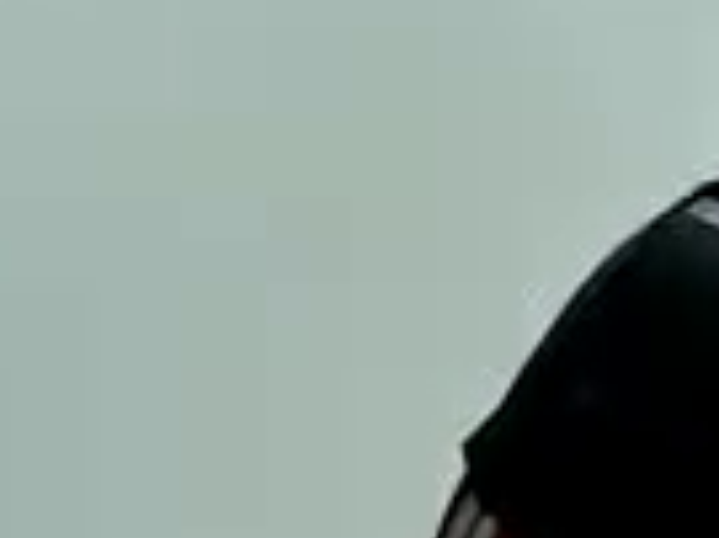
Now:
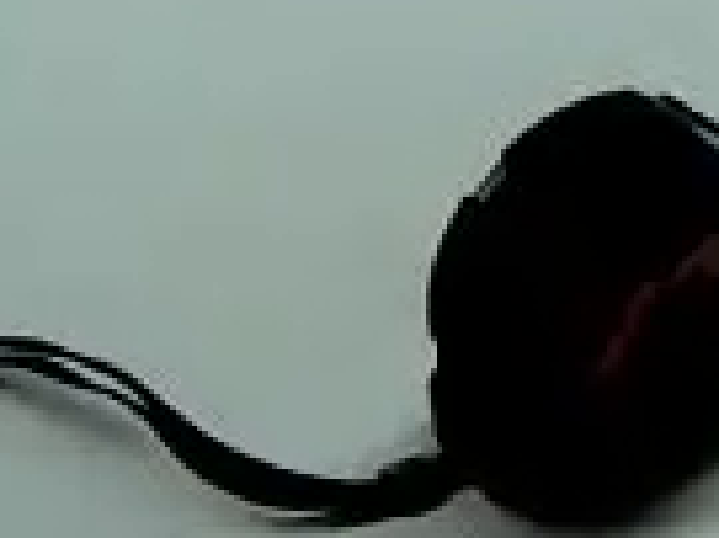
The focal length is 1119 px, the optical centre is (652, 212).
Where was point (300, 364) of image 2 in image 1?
out of view
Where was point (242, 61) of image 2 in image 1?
out of view
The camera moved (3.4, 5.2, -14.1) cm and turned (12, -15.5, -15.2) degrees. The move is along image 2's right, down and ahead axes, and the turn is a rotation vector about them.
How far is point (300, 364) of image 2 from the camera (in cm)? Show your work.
Match in image 1: out of view, so can't triangulate
Depth by eye ≈ 26.9 cm
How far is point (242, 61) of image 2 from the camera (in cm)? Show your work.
Match in image 1: out of view, so can't triangulate
Depth by eye ≈ 39.4 cm
